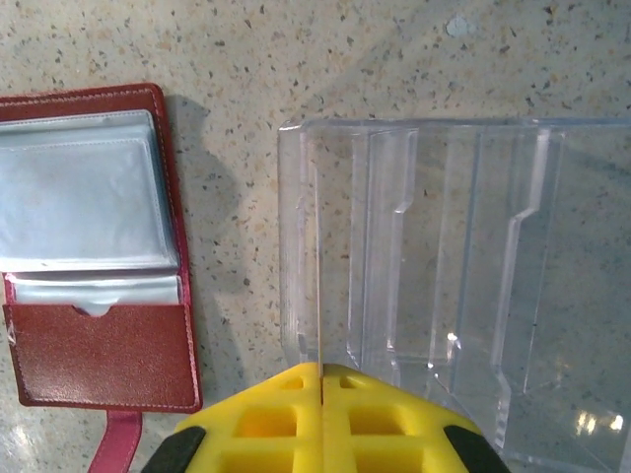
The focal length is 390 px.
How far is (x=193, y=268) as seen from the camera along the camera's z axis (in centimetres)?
18.5

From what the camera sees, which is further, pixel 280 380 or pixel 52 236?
pixel 52 236

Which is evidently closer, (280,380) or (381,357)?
(280,380)

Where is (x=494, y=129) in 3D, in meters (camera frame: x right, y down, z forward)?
(0.070, -0.044, 0.152)

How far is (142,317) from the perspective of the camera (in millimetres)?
188

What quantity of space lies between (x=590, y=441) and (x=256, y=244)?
0.179 metres

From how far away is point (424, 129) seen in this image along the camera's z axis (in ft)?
0.511

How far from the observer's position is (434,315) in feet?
0.566

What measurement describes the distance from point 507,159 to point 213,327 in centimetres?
15.3

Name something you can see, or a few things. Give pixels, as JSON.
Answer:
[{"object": "clear plastic stand", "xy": [444, 266]}]

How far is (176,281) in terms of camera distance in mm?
183

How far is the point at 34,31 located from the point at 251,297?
15.2cm

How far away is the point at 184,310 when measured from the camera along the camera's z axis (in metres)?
0.185

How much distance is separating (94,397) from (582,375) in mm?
239

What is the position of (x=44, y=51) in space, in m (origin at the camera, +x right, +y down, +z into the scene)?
(-0.121, -0.084, 0.170)

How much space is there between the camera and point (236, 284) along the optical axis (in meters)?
0.184

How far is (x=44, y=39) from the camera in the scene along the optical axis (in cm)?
16.9

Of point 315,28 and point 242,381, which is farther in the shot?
point 242,381
